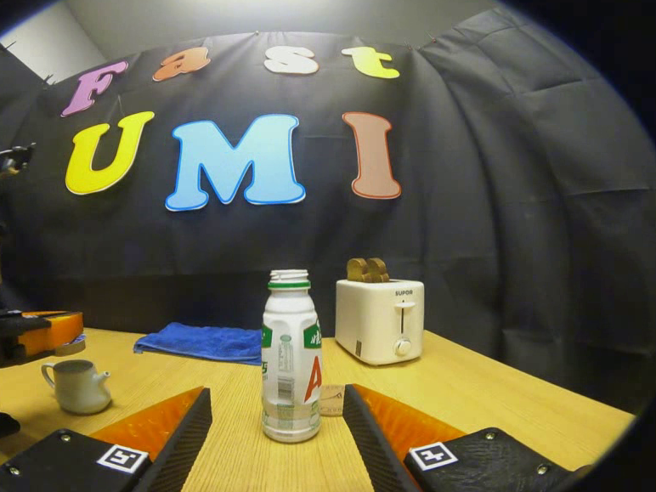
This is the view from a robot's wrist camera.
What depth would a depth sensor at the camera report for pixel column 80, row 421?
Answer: 14 centimetres.
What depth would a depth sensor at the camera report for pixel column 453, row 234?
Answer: 70 centimetres.
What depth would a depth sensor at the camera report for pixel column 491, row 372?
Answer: 35 centimetres.
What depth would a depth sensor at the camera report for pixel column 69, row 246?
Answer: 50 centimetres.
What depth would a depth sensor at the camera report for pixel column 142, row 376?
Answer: 31 centimetres.
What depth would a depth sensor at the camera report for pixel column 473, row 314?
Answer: 66 centimetres.
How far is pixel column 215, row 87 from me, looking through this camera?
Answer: Depth: 65 centimetres.
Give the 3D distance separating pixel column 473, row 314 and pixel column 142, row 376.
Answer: I get 79 centimetres.
